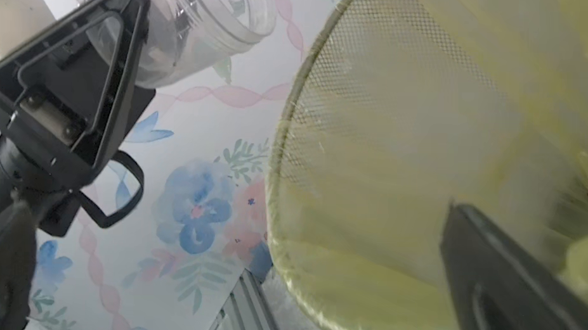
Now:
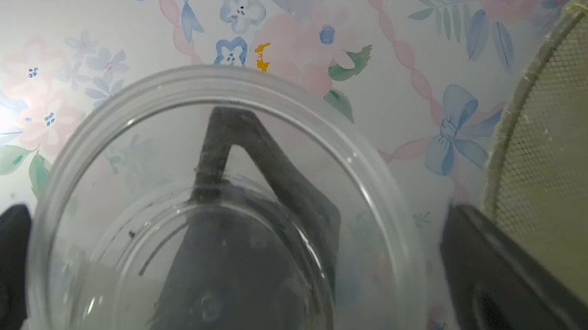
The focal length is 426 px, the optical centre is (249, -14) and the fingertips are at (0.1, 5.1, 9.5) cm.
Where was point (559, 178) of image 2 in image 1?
[346, 86]
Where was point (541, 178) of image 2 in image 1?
[335, 87]
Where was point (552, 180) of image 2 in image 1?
[343, 89]
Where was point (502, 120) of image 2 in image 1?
[315, 41]
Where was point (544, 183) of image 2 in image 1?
[336, 90]
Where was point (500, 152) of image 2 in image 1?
[307, 65]
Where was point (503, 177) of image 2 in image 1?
[305, 83]
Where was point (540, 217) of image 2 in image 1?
[329, 114]
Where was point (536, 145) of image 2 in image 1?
[336, 61]
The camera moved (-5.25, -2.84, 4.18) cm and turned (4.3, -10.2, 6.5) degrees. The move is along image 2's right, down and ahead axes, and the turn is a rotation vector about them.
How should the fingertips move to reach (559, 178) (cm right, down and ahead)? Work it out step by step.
In image 1: (346, 86)
Lens distortion: small
Corrected for the turn = (346, 86) rotated by (-4.3, 10.2, -6.5) degrees = (447, 111)
Disparity in x = 447 − 559 = -112 px
Pixels from centre = 447 − 249 = 198 px
Depth = (focal length × move right − pixels from centre × move ahead) / disparity = (426 × (-5.25) − 198 × 4.18) / (-112) = (-2236.5 − 827.64) / (-112) = -3064.14 / (-112) = 27.4 cm
Right of the camera ≈ 20.1 cm
Down from the camera ≈ 11.6 cm
From the fingertips = (right, down, depth) − fingertips = (20.1, 11.6, 27.4) − (0.1, 5.1, 9.5) = (20.0, 6.5, 17.9) cm
Is that point where the fingertips would close? no
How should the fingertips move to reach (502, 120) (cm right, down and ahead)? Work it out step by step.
In image 1: (315, 41)
Lens distortion: small
Corrected for the turn = (315, 41) rotated by (-4.3, 10.2, -6.5) degrees = (405, 64)
Disparity in x = 405 − 502 = -97 px
Pixels from centre = 405 − 249 = 156 px
Depth = (focal length × move right − pixels from centre × move ahead) / disparity = (426 × (-5.25) − 156 × 4.18) / (-97) = (-2236.5 − 652.08) / (-97) = -2888.58 / (-97) = 29.8 cm
Right of the camera ≈ 17.8 cm
Down from the camera ≈ 8.7 cm
From the fingertips = (right, down, depth) − fingertips = (17.8, 8.7, 29.8) − (0.1, 5.1, 9.5) = (17.7, 3.6, 20.3) cm
Is that point where the fingertips would close? no
